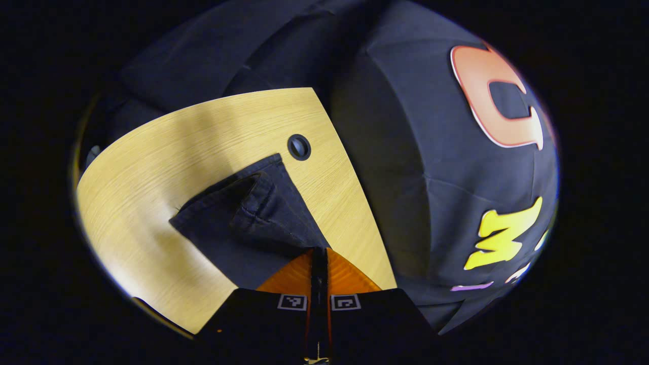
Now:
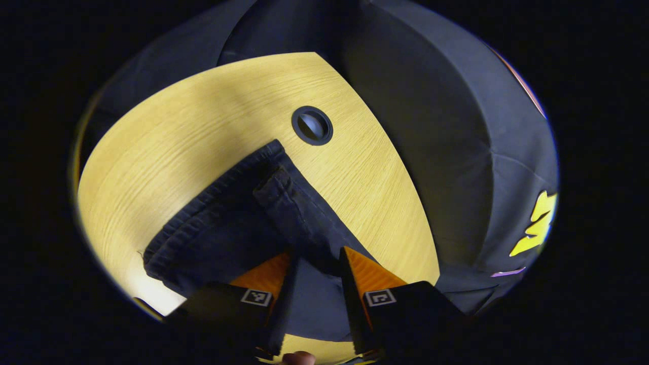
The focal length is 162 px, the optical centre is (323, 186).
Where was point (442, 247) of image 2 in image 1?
[394, 256]
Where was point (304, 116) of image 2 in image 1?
[294, 140]
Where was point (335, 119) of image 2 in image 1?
[314, 145]
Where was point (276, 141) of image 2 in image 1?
[276, 154]
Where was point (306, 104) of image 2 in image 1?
[297, 133]
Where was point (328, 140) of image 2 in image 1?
[307, 158]
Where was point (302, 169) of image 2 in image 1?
[288, 173]
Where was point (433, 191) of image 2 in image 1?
[382, 205]
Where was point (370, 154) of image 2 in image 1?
[334, 171]
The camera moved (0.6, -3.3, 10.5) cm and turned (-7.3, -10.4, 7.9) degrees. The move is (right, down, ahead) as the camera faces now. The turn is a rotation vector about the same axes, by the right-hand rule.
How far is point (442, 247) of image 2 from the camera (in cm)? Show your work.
Same point in image 1: (394, 256)
Lens distortion: too large to triangulate
Depth ~ 40.1 cm
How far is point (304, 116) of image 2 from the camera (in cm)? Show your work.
Same point in image 1: (294, 140)
Lens distortion: too large to triangulate
Depth ~ 17.5 cm
